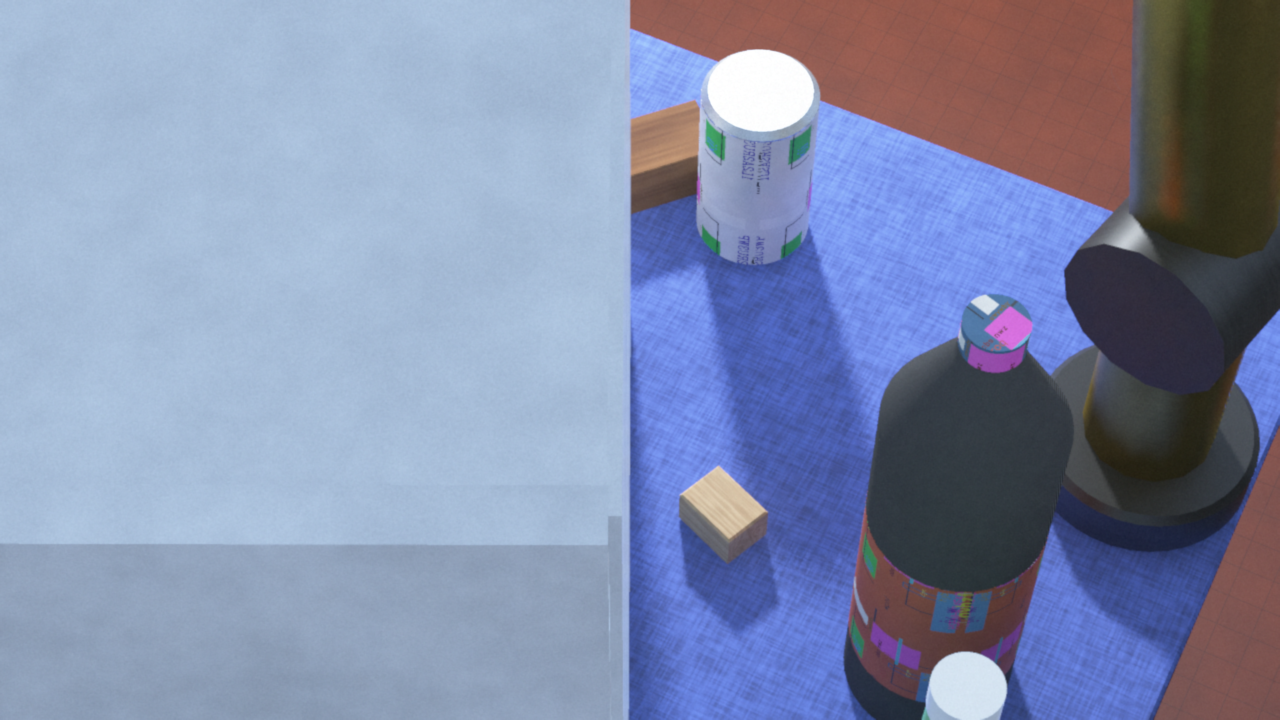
greater camera distance (the bottle at (955, 509), the can at (756, 156)): The can.
more remote of the block at (723, 514) and pixel (1126, 63): Pixel (1126, 63).
distance the bottle at (955, 509) to the can at (756, 156): 1.1 ft.
pixel (1126, 63) ↔ the block at (723, 514) distance: 4.0 ft.
viewer distance to pixel (641, 131): 4.9 ft.
